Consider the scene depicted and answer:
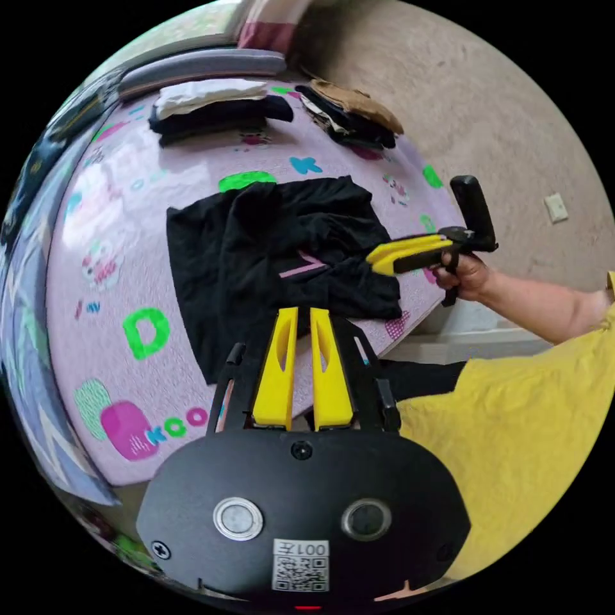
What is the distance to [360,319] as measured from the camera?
0.389m

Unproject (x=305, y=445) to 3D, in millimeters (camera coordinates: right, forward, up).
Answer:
(-1, 49, -43)

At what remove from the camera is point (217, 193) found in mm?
320

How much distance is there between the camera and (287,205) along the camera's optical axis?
1.204 ft

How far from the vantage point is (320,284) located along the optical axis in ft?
1.233

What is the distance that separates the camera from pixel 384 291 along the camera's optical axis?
40.2 centimetres

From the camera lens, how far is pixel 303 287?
1.201ft

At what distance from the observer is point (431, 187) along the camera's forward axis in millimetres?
639

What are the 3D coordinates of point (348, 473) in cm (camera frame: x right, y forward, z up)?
(1.1, 4.0, -4.7)

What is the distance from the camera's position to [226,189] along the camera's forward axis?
12.91 inches

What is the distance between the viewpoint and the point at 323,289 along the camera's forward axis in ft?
1.224

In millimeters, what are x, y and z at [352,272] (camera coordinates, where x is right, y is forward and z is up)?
(99, 414, 98)
